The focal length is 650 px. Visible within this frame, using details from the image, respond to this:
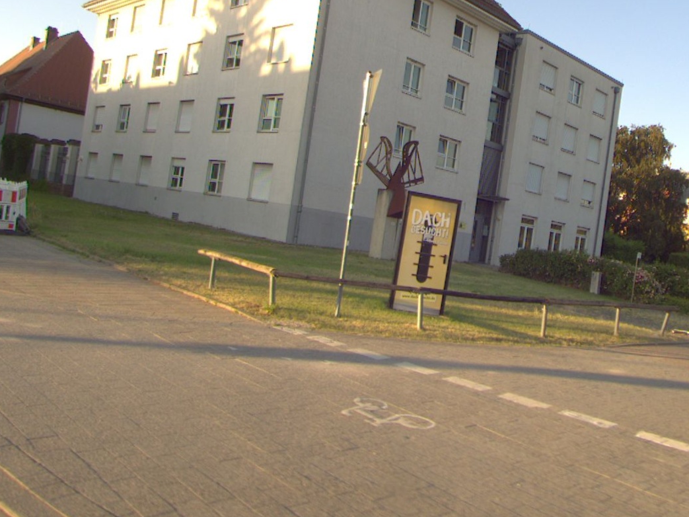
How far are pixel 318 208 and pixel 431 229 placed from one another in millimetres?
14515

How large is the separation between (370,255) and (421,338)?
585 inches

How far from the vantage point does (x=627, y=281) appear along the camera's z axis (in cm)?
2374

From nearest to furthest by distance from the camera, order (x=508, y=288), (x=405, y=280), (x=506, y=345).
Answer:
(x=506, y=345) → (x=405, y=280) → (x=508, y=288)

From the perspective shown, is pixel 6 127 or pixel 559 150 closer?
pixel 559 150

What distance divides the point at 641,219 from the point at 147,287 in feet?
212

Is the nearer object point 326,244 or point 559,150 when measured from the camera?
point 326,244

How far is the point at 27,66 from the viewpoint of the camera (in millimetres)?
64626

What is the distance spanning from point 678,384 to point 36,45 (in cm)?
7557

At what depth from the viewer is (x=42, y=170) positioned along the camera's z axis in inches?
1971

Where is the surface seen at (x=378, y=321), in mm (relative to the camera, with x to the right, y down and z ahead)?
(557, 935, 10204)

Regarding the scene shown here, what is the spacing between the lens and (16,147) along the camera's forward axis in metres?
52.0

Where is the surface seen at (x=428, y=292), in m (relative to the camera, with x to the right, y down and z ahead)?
(1.54, 0.59, 11.74)

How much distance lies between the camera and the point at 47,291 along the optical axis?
9837 millimetres

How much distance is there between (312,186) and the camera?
2550cm

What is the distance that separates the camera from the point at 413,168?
28690 millimetres

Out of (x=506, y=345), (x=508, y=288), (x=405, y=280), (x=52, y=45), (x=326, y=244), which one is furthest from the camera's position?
(x=52, y=45)

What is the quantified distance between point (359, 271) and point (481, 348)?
982 centimetres

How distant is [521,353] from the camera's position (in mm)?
9335

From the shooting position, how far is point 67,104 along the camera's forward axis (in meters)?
58.8

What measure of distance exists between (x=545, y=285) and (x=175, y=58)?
70.4 ft

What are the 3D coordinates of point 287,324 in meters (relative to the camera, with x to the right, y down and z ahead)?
(-0.75, 0.86, 9.21)

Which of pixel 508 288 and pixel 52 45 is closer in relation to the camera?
pixel 508 288
